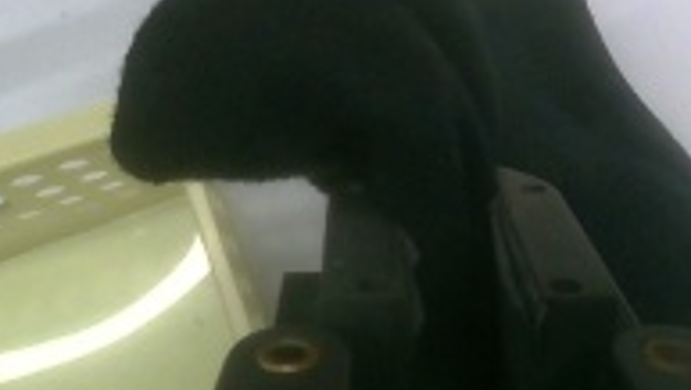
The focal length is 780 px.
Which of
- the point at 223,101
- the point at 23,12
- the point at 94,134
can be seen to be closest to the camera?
the point at 223,101

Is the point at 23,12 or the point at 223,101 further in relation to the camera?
the point at 23,12

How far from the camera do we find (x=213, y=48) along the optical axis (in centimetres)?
10.9

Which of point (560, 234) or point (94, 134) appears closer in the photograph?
point (560, 234)

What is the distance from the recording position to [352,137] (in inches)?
4.18

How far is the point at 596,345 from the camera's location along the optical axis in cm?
8.0

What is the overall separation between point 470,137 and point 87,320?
224 millimetres

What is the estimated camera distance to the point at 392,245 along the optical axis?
0.304 ft

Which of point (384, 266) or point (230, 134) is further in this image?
point (230, 134)

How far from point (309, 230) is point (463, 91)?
0.598 ft

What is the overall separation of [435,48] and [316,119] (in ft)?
0.08

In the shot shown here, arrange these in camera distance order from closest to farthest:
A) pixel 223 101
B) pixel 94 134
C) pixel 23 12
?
1. pixel 223 101
2. pixel 94 134
3. pixel 23 12

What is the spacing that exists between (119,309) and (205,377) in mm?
42

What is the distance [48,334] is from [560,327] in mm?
260

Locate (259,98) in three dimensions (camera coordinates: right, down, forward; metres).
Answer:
(-0.012, -0.013, 0.108)

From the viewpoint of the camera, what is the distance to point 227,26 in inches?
4.30

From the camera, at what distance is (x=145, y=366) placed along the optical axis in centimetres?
29.5

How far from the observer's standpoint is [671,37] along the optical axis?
0.30 meters

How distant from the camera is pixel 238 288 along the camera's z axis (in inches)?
8.94

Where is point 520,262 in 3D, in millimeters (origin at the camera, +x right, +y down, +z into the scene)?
(20, 8, 88)

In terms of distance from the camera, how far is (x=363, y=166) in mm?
107

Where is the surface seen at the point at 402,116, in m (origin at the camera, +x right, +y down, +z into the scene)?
(0.008, -0.011, 0.104)

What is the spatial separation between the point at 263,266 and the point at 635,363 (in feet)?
0.77
